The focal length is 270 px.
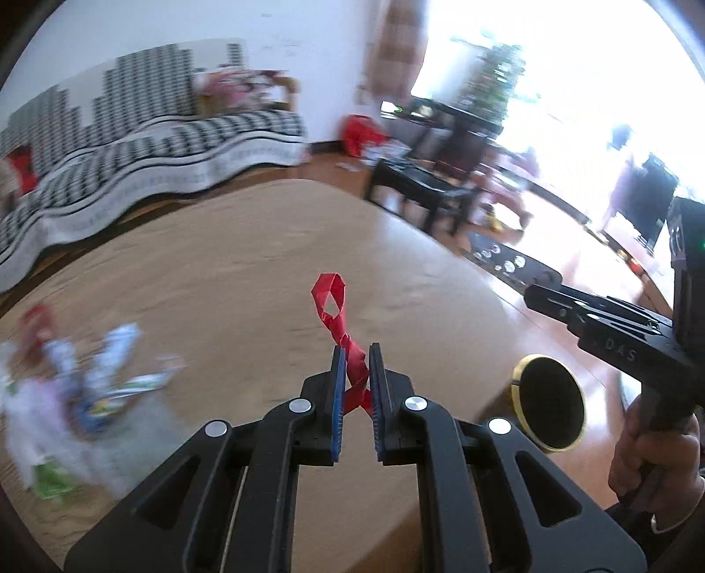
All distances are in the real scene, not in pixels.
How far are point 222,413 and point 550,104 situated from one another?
323.0 cm

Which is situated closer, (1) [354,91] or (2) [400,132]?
(1) [354,91]

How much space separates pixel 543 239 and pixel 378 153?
147.5 cm

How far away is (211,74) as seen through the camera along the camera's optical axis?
88.8cm

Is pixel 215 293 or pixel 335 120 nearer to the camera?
pixel 215 293

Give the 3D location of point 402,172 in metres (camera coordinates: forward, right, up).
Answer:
(1.149, 0.223, 0.518)

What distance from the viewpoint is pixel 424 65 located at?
1.537 meters

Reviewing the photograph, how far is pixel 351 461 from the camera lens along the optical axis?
18.2cm

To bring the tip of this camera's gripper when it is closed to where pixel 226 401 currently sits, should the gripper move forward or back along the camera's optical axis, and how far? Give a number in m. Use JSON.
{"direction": "forward", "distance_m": 0.069}

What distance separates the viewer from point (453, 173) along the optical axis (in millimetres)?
1760

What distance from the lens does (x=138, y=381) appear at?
7.31 inches

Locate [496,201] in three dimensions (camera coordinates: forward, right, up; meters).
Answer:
(1.552, 0.942, 0.558)

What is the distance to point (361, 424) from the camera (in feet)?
0.679

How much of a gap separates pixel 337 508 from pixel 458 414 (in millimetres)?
139

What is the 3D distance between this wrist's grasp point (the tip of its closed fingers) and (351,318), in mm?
159

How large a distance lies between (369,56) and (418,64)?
0.441 meters

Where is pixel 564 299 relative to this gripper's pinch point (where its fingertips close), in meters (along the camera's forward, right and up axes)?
(0.009, 0.140, 0.026)

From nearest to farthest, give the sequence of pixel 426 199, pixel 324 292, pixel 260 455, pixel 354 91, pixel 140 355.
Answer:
pixel 260 455
pixel 324 292
pixel 140 355
pixel 426 199
pixel 354 91

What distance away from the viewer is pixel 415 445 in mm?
65

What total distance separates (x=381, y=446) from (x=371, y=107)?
2578 mm

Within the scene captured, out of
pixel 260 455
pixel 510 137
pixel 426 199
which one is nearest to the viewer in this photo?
pixel 260 455

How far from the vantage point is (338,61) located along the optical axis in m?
1.534

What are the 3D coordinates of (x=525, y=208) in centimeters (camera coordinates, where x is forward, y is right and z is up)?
(150.9, 115.4, 51.8)

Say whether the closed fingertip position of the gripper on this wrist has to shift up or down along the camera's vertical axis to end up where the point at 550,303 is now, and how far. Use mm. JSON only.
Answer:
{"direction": "up", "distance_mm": 23}

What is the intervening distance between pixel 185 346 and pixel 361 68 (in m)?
2.360

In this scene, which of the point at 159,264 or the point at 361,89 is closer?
the point at 159,264

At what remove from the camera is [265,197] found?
1.506ft
